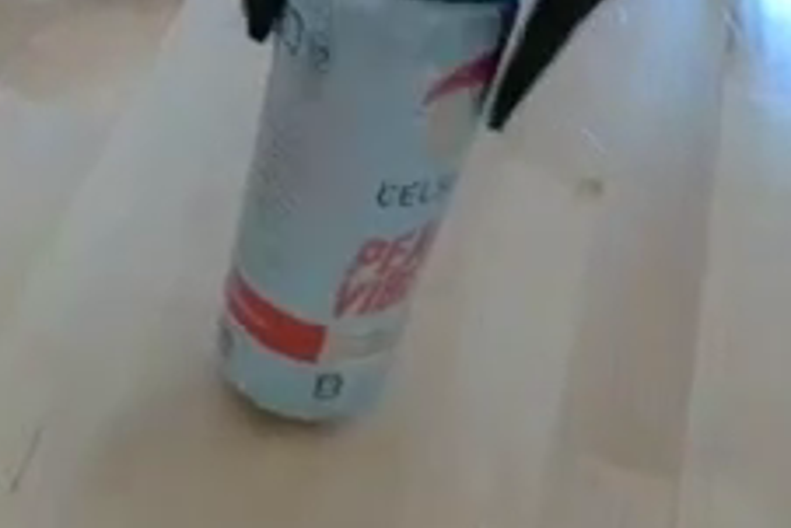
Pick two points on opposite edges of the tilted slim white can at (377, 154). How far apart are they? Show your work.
Physical size ≈ 5.4 cm
Edge pixels: (262, 126), (459, 175)
Apparent size = √((459 − 262)² + (175 − 126)²) = 203 px
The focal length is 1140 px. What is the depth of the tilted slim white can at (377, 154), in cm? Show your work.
Distance = focal length × physical size ÷ apparent size = 1140 × 5.4 ÷ 203 = 30.3 cm
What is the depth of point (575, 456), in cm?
39.7
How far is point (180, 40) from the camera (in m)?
0.454
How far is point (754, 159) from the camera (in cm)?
50.2
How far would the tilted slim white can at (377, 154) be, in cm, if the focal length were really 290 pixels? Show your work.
Distance = focal length × physical size ÷ apparent size = 290 × 5.4 ÷ 203 = 7.7 cm
